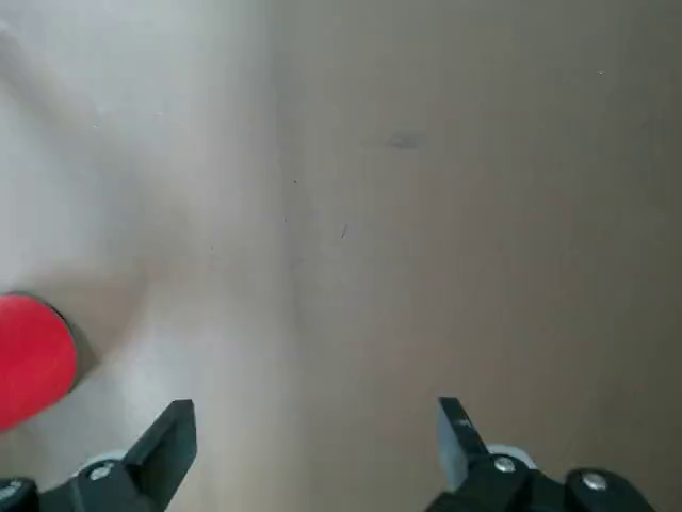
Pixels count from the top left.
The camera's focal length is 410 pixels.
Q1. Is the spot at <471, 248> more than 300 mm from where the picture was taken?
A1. Yes

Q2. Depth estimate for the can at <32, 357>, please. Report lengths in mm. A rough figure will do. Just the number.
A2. 529

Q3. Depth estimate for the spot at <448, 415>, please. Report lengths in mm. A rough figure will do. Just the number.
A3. 138

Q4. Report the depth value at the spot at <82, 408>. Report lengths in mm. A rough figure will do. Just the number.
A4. 642

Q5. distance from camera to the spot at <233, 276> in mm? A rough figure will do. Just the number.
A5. 605

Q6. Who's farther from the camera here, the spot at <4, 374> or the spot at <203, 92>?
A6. spot at <203, 92>

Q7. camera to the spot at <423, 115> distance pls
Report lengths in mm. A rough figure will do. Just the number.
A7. 563

